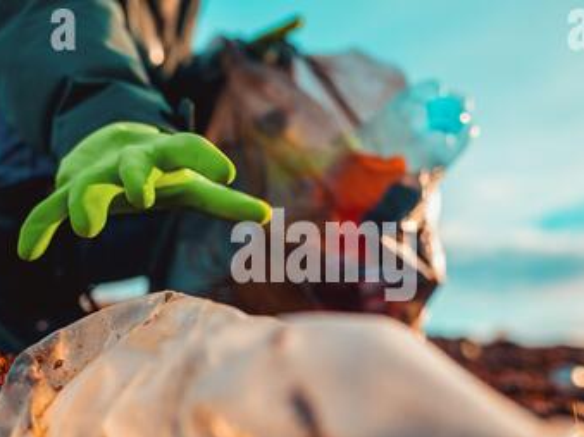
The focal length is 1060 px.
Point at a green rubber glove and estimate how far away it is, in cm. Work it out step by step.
Location: (135, 183)
Opposite edges: (31, 210), (233, 167)
Span in pixels = sqrt((233 - 31)^2 + (210 - 167)^2) = 207 px
Actual span: about 14.0 cm
Distance from the camera = focal length * actual span / span in pixels = 1060 * 14.0 / 207 = 71.7 cm
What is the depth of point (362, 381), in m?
0.470
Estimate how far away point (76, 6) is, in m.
0.973
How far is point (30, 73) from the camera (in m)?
0.930
